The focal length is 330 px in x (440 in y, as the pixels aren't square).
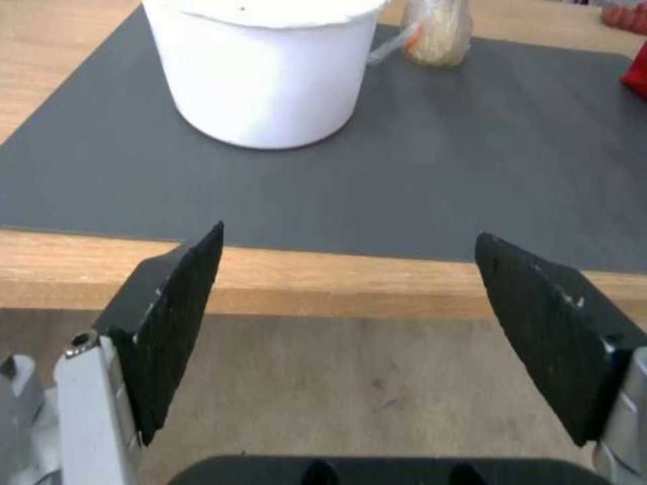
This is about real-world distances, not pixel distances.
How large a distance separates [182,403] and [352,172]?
858 millimetres

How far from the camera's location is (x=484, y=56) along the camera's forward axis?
47.9cm

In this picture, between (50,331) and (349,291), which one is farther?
(50,331)

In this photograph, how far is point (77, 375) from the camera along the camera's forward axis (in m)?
0.068

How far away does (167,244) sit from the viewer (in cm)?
21.6

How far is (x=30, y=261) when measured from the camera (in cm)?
19.7

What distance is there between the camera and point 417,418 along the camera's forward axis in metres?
0.957

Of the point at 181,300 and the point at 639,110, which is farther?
the point at 639,110

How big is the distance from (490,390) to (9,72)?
1202 mm

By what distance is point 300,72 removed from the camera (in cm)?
24.1

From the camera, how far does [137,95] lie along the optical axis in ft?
1.031

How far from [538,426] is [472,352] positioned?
0.784ft

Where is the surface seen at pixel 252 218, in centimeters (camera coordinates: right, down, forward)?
(-5.1, -1.5, 23.7)

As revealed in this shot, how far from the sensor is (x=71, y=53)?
1.155ft

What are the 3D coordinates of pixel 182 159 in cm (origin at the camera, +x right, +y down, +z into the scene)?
(-11.4, -5.3, 26.5)

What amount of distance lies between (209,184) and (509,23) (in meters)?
0.622

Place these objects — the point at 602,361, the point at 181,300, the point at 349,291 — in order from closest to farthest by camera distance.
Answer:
1. the point at 602,361
2. the point at 181,300
3. the point at 349,291

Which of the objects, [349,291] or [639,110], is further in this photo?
[639,110]

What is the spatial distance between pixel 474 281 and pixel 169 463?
34.58 inches

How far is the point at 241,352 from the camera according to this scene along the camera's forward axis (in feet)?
3.386

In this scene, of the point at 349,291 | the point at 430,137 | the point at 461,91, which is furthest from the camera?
the point at 461,91

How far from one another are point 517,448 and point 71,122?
1145 millimetres

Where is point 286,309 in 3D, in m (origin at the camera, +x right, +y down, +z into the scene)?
(-0.024, 0.032, 0.219)
